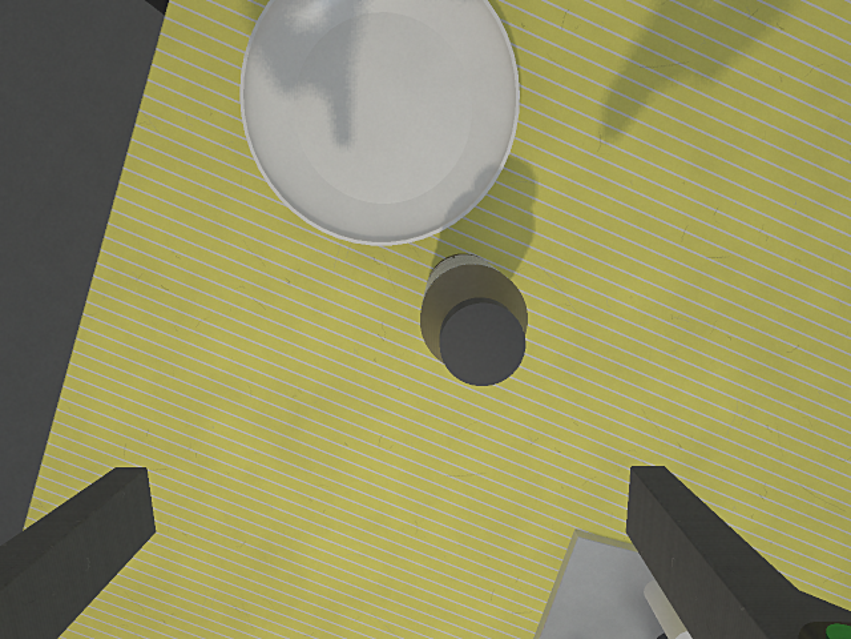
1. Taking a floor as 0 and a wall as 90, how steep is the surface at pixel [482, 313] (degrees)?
around 0 degrees
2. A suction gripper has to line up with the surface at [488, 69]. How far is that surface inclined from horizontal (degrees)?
around 27 degrees
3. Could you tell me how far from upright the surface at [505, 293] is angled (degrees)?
around 20 degrees
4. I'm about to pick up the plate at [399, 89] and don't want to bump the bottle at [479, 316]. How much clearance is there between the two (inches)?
around 0.6 in
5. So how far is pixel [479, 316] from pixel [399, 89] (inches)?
around 7.1 in
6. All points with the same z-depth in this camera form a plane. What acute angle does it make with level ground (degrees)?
around 11 degrees
